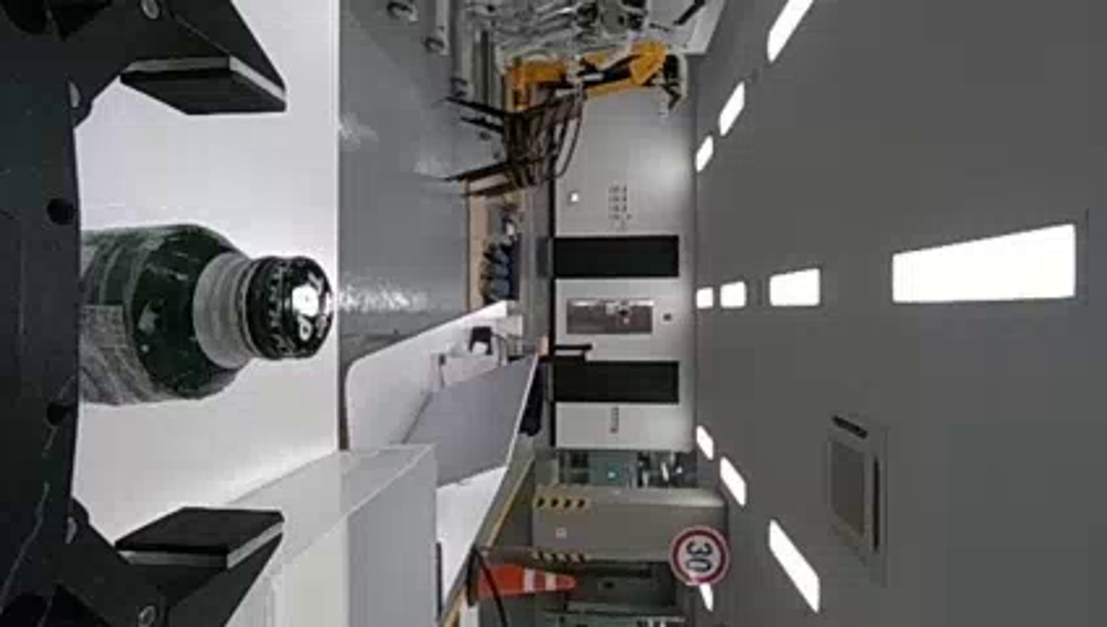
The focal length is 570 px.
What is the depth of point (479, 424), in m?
0.87
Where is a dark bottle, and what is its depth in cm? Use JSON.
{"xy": [194, 309], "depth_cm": 18.5}
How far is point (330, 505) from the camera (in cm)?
34.0
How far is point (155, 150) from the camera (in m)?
0.29
